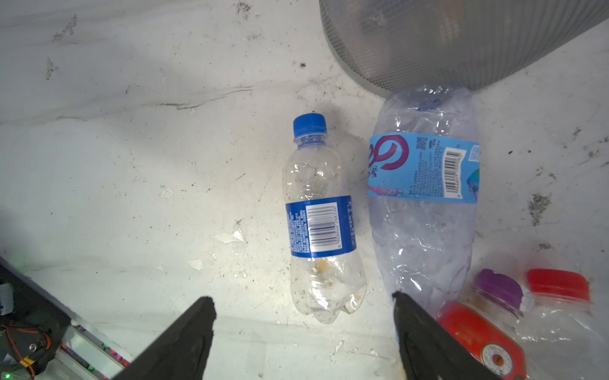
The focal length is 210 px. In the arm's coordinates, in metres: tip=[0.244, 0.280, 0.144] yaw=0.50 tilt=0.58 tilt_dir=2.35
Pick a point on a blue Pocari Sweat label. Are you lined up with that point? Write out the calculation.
Blue Pocari Sweat label: pixel (320, 219)
Spot straight below the gripper: (315, 263)
Gap right in the image ≈ 0.005 m
Gap up in the image ≈ 0.032 m
Image right, in the arm's axes = (cos(yaw), sin(yaw)) = (cos(0.50), sin(0.50)) = (0.878, 0.479)
Image up, in the arm's axes = (-sin(yaw), cos(yaw)) = (-0.479, 0.878)
Move = gap right * image right + gap up * image up = 0.005 * (0.878, 0.479) + 0.032 * (-0.479, 0.878) = (-0.011, 0.030) m
Goal = tip + move = (0.244, 0.280) + (-0.011, 0.030) = (0.233, 0.310) m
Length of the move = sqrt((-0.011)^2 + 0.030^2) = 0.032 m
Lined up (within 0.02 m)? 0.032 >= 0.02, so no
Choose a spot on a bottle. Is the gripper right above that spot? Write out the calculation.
Bottle: pixel (328, 285)
Spot straight below the gripper: (315, 263)
Gap right in the image ≈ 0.010 m
Gap up in the image ≈ -0.016 m
Image right, in the arm's axes = (cos(yaw), sin(yaw)) = (cos(0.50), sin(0.50)) = (0.878, 0.479)
Image up, in the arm's axes = (-sin(yaw), cos(yaw)) = (-0.479, 0.878)
Move = gap right * image right + gap up * image up = 0.010 * (0.878, 0.479) + (-0.016) * (-0.479, 0.878) = (0.016, -0.009) m
Goal = tip + move = (0.244, 0.280) + (0.016, -0.009) = (0.260, 0.271) m
Length of the move = sqrt(0.016^2 + (-0.009)^2) = 0.018 m
Lined up (within 0.02 m)? 0.018 < 0.02, so yes
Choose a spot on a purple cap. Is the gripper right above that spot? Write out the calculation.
Purple cap: pixel (493, 282)
Spot straight below the gripper: (315, 263)
Gap right in the image ≈ 0.143 m
Gap up in the image ≈ -0.018 m
Image right, in the arm's axes = (cos(yaw), sin(yaw)) = (cos(0.50), sin(0.50)) = (0.878, 0.479)
Image up, in the arm's axes = (-sin(yaw), cos(yaw)) = (-0.479, 0.878)
Move = gap right * image right + gap up * image up = 0.143 * (0.878, 0.479) + (-0.018) * (-0.479, 0.878) = (0.134, 0.053) m
Goal = tip + move = (0.244, 0.280) + (0.134, 0.053) = (0.378, 0.333) m
Length of the move = sqrt(0.134^2 + 0.053^2) = 0.144 m
Lined up (within 0.02 m)? 0.144 >= 0.02, so no
